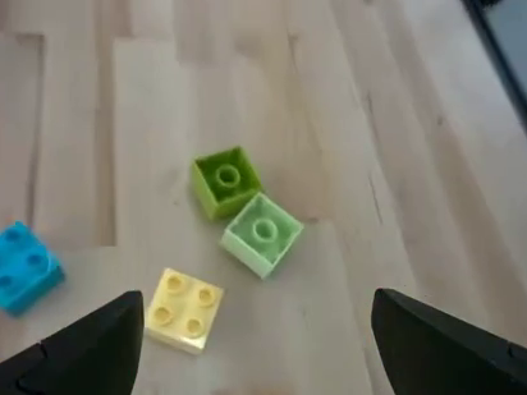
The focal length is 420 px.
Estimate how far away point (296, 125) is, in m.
0.286
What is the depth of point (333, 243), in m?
0.253
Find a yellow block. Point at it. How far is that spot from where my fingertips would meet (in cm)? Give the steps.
Where the fingertips would meet: pixel (261, 306), depth ≈ 11.0 cm
Yellow block: pixel (184, 306), depth ≈ 20.2 cm
Ahead = object depth - fingertip depth = 20.2 - 11.0 = 9.2 cm
Right of the fingertips ≈ -2.9 cm
Down from the fingertips ≈ 1.6 cm
Total distance = sqrt(ahead^2 + right^2 + down^2) = sqrt(9.2^2 + (-2.9)^2 + 1.6^2) = 9.8 cm
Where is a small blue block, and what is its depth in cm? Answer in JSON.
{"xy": [13, 267], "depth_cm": 19.2}
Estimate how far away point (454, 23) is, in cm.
37.0
